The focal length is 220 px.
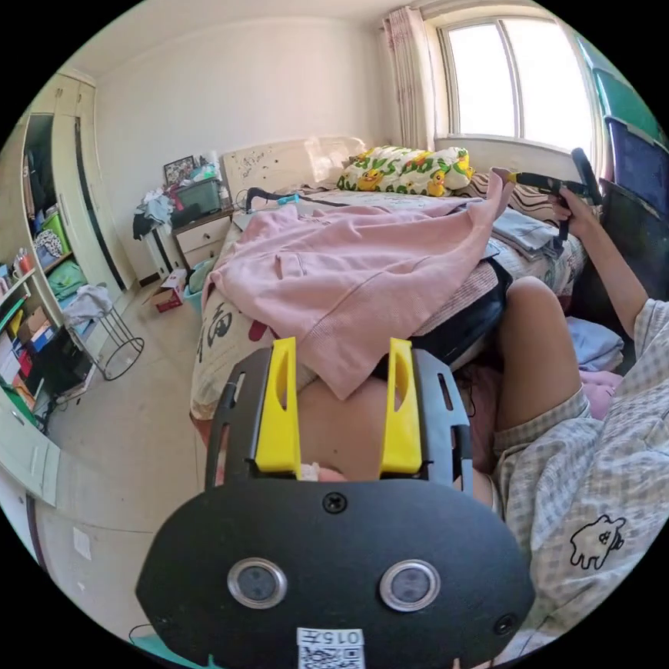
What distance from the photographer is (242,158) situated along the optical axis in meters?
2.015

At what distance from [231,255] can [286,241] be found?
187 millimetres

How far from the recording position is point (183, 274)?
1.887 meters

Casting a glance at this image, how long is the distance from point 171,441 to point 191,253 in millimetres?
1944

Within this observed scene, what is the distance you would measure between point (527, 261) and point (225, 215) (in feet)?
8.099

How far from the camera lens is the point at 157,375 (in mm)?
1113

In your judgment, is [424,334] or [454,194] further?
[454,194]

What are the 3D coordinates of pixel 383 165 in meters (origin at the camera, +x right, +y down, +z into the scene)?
(0.473, -1.658, 1.713)

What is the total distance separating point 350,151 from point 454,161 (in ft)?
5.673

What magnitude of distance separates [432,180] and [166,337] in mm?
2490

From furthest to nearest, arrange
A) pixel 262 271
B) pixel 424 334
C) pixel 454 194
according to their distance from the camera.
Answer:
pixel 454 194, pixel 262 271, pixel 424 334

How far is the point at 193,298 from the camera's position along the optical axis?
1091 mm

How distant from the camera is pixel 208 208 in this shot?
1972 millimetres

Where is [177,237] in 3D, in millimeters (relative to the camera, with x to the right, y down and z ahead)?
(-1646, -1006, 1773)

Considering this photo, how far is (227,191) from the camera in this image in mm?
2158

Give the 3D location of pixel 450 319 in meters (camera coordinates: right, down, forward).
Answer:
(0.201, -0.026, 0.341)

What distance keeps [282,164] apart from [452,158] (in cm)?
202.7

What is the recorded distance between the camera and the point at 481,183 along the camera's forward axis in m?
1.377

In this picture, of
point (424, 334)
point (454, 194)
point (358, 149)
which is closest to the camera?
point (424, 334)

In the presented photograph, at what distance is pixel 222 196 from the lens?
205.7 centimetres

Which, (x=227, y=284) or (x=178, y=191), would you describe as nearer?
(x=227, y=284)

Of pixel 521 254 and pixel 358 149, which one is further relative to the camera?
pixel 358 149

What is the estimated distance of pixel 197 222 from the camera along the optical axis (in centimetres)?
184.7
